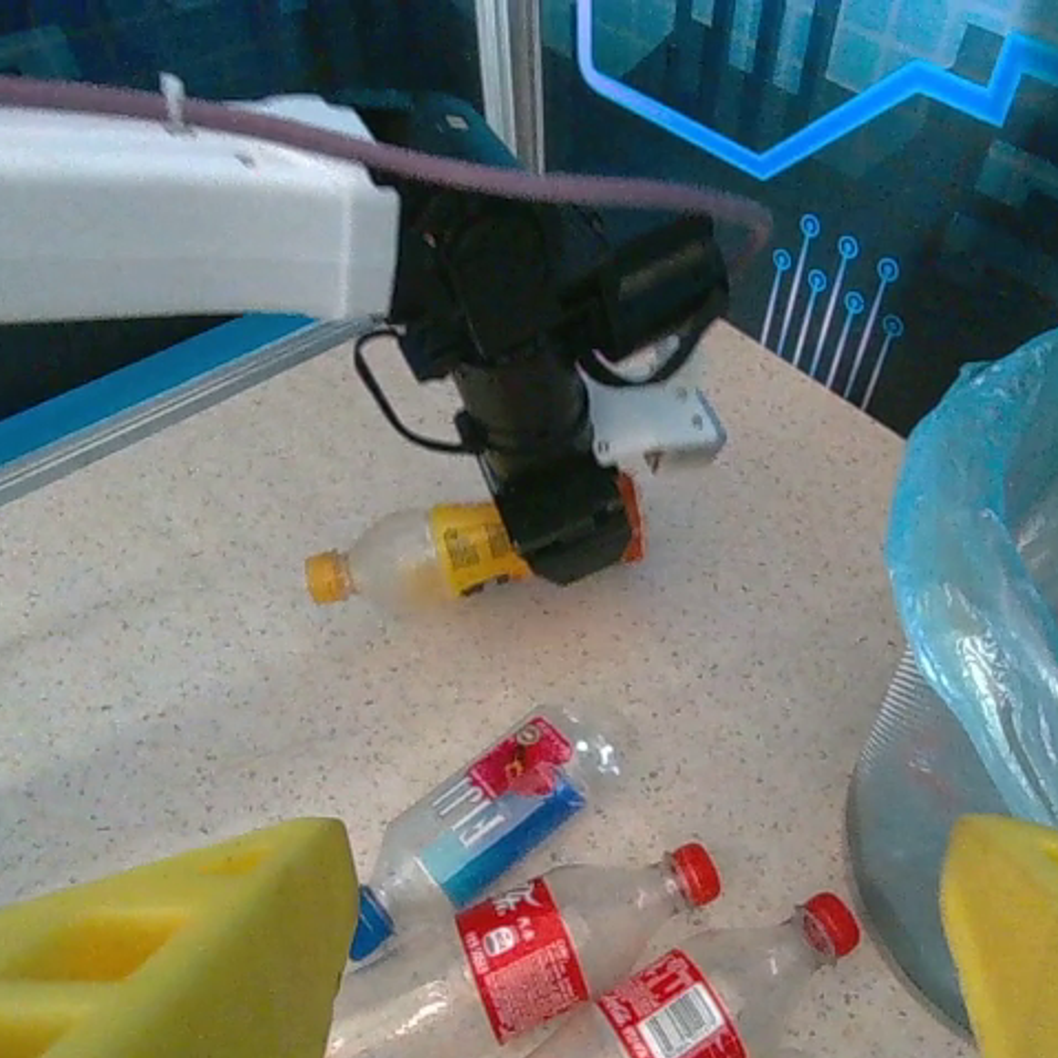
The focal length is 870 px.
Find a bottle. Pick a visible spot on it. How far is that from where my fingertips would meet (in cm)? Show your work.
Where the fingertips would meet: at (647, 860), depth ~ 9.3 cm
Bottle: at (540, 948), depth ~ 39.0 cm
Ahead = object depth - fingertip depth = 39.0 - 9.3 = 29.7 cm
Right of the fingertips ~ -4.4 cm
Down from the fingertips ~ 15.1 cm
Straight-line distance = sqrt(ahead**2 + right**2 + down**2) = sqrt(29.7**2 + (-4.4)**2 + 15.1**2) = 33.6 cm
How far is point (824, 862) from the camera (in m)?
0.482
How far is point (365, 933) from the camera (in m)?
0.416
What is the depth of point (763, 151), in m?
0.654
